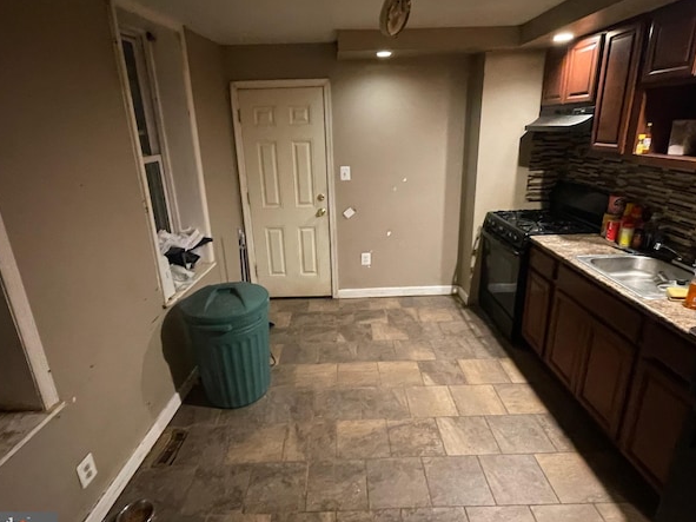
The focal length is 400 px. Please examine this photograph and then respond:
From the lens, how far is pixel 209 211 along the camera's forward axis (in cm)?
302

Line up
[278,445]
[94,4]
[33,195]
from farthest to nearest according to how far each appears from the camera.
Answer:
[278,445]
[94,4]
[33,195]

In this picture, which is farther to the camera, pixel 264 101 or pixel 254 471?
pixel 264 101

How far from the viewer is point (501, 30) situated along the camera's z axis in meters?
2.91

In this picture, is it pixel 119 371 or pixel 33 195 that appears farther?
pixel 119 371

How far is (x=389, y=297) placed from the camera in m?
4.07

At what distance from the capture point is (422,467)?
6.71ft

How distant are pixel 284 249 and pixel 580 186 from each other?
2585mm

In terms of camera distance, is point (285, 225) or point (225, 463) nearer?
point (225, 463)

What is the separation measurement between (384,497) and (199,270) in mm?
1871

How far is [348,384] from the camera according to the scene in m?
2.72

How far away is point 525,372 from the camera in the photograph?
2802mm

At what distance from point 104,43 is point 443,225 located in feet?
9.69

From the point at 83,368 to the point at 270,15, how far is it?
87.8 inches

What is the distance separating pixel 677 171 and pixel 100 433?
10.9 feet

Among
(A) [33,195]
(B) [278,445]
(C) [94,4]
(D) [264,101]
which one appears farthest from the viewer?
(D) [264,101]

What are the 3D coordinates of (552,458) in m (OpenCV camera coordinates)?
(1.05, 1.01, 2.08)

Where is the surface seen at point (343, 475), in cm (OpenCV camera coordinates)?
(-2, 107, 201)

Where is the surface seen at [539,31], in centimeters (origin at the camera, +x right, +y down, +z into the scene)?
(126, -150, 265)

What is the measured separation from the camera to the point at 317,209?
3.78 m

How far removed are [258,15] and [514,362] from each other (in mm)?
2887

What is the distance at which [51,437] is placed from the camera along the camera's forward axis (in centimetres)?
152

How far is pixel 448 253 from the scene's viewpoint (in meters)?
3.96
